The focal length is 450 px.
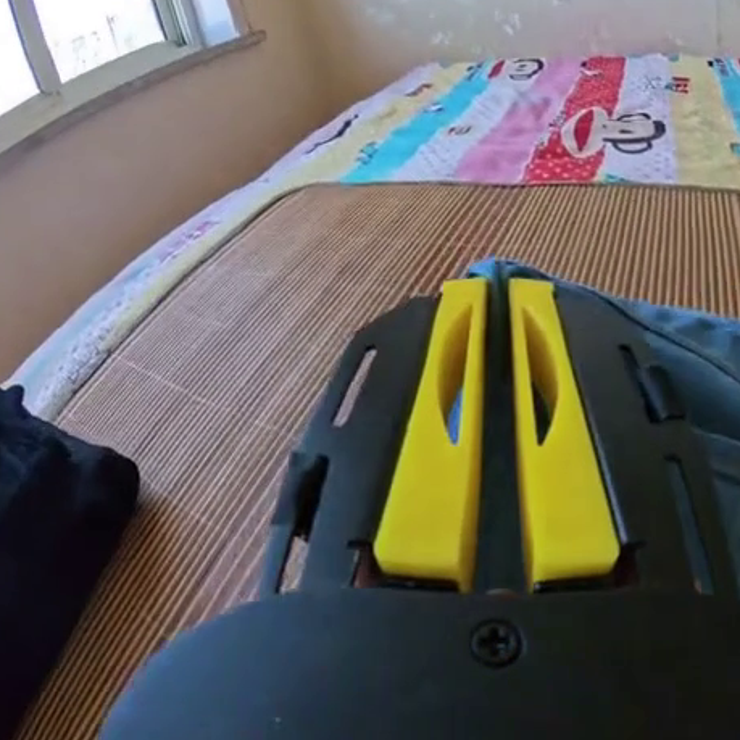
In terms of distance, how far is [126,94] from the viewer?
986mm

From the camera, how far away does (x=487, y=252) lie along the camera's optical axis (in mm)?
463

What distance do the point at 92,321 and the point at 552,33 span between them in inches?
48.53

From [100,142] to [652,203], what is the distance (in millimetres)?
1236

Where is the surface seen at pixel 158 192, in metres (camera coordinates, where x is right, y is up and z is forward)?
(-0.600, 0.449, 1.136)

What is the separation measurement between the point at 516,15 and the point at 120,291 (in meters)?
1.147

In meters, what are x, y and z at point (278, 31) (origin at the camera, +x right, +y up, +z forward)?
(-0.360, 1.041, 1.191)

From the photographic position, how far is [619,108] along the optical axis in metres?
0.615

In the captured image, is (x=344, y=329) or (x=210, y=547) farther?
(x=344, y=329)

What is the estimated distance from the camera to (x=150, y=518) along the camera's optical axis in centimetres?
38.5

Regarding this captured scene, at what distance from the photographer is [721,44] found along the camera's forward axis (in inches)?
25.90

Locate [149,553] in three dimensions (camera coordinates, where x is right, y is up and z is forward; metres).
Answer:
(-0.192, -0.157, 0.360)

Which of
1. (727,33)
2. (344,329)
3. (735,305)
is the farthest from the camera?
(727,33)

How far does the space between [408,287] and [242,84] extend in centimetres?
113.4

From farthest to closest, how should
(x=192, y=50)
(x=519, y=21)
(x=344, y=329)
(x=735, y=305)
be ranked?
1. (x=192, y=50)
2. (x=519, y=21)
3. (x=344, y=329)
4. (x=735, y=305)

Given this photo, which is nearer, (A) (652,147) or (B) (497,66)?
(A) (652,147)

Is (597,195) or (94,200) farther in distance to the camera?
(94,200)

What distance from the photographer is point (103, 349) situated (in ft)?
2.005

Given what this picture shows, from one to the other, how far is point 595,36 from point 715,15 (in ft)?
1.051

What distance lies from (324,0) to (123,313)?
1.227m

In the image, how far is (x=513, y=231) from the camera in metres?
0.472

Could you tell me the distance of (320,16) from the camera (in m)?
1.232

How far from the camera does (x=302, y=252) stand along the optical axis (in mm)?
597
